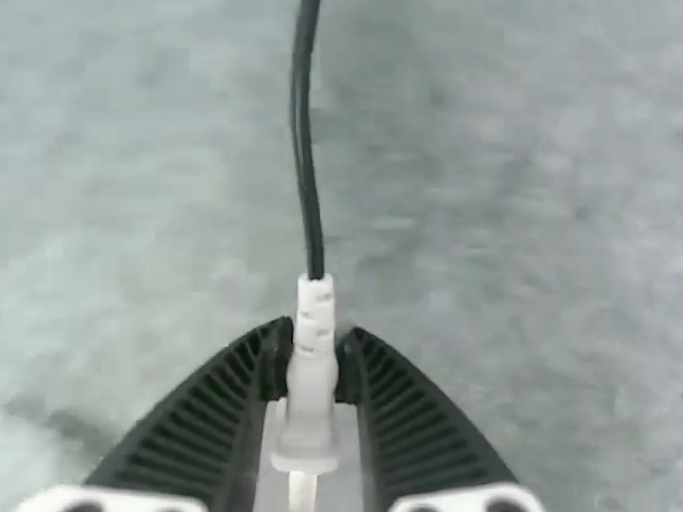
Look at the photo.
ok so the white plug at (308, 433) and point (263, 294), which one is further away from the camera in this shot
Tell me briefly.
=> The more distant is point (263, 294).
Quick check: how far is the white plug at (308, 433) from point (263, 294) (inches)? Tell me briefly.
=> Approximately 3.7 inches.
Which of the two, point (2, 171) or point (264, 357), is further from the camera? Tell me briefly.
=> Point (2, 171), it's more distant.
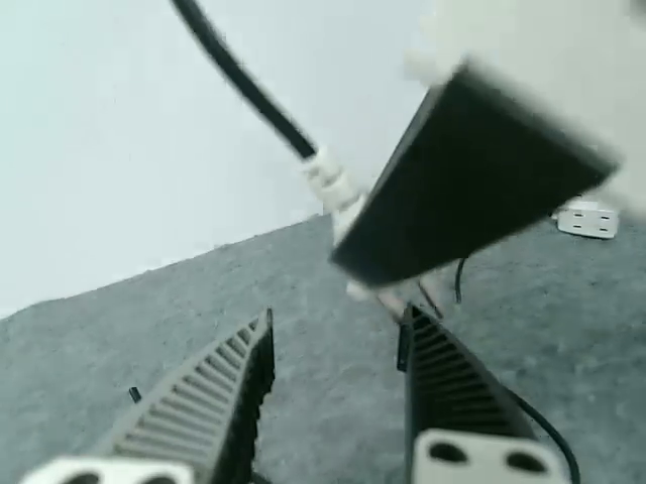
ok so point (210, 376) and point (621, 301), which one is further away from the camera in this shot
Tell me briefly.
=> The more distant is point (621, 301).
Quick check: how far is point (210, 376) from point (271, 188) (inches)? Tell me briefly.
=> Approximately 16.9 inches.
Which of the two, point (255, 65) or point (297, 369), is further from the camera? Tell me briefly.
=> Point (255, 65), it's more distant.
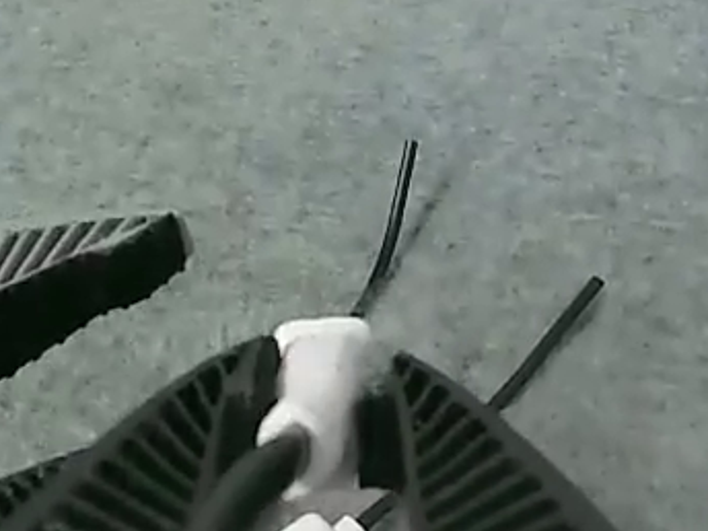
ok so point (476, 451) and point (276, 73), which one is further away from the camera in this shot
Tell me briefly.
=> The more distant is point (276, 73).
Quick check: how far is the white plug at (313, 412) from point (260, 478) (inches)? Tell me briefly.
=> Approximately 0.5 inches.
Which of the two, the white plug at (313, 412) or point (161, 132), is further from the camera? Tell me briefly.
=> Point (161, 132), it's more distant.
